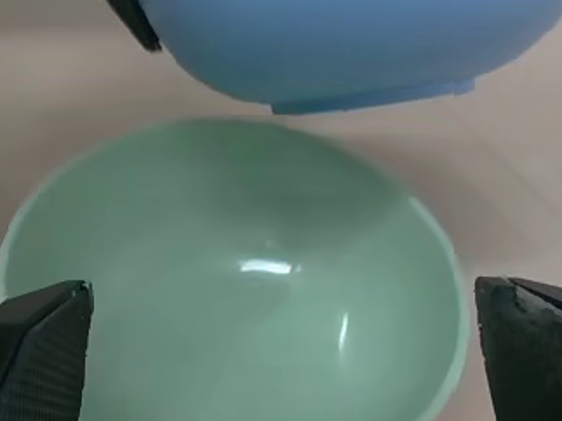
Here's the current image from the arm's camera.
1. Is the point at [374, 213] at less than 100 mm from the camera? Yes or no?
No
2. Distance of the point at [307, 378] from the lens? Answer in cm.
24.7 cm
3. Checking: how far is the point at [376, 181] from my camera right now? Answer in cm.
24.3 cm
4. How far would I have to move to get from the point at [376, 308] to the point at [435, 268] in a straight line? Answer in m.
0.030 m
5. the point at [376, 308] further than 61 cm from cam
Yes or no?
No
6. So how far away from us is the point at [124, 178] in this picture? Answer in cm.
23.0 cm
